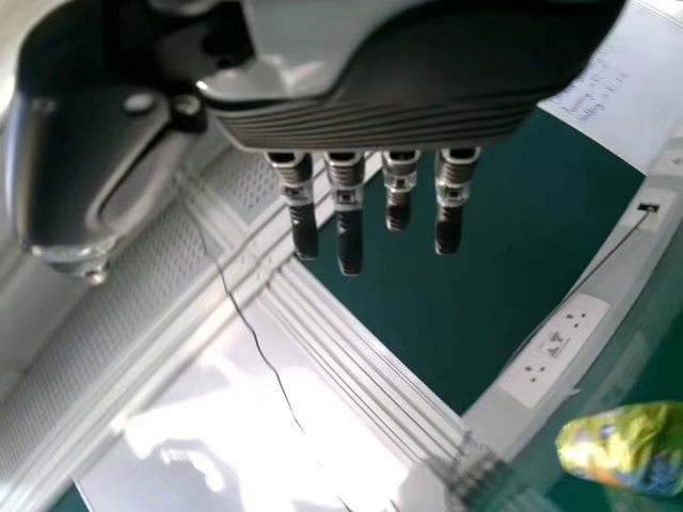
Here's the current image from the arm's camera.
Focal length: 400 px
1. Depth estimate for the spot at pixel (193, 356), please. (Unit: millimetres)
789 mm
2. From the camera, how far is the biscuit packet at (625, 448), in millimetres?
163 mm
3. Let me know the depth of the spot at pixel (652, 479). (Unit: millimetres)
149 mm
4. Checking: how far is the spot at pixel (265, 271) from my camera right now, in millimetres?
837 mm
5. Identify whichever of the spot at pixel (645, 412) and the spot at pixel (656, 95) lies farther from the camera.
the spot at pixel (656, 95)
